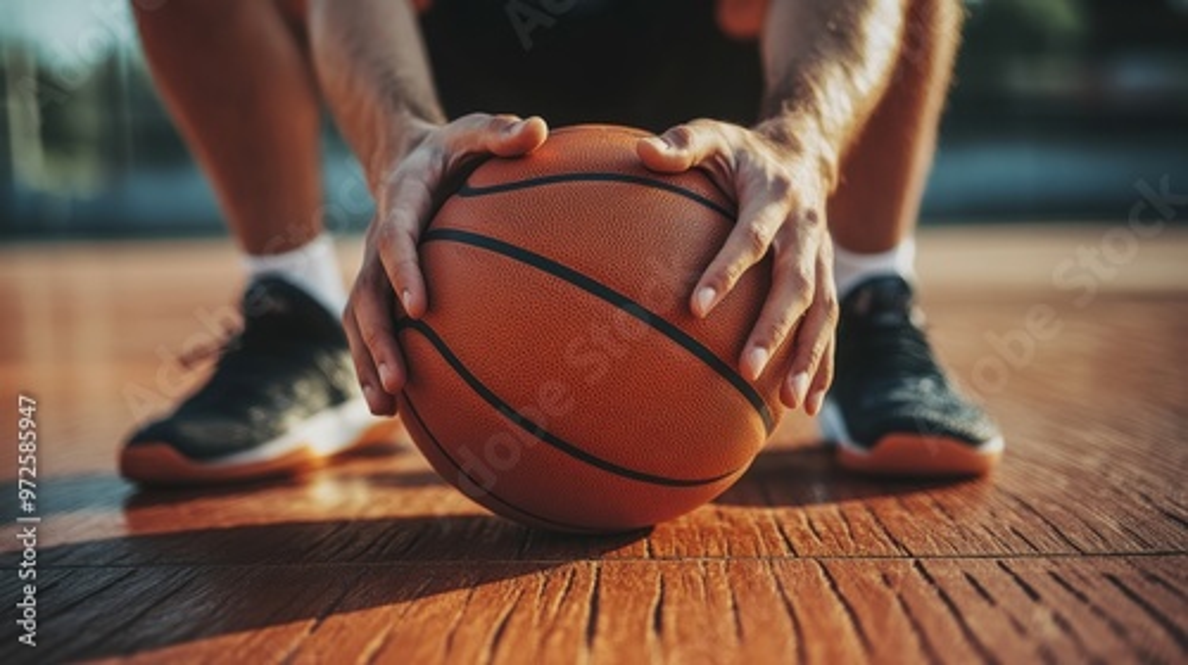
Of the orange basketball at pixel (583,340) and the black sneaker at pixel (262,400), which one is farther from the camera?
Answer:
The black sneaker.
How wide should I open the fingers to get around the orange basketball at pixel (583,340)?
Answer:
Approximately 0.8 feet.
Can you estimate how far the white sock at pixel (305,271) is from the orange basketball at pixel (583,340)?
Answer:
Approximately 1.6 feet.
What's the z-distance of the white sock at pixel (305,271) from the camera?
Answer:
Approximately 5.0 feet.
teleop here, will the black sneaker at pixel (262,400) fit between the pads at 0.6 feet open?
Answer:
Yes.
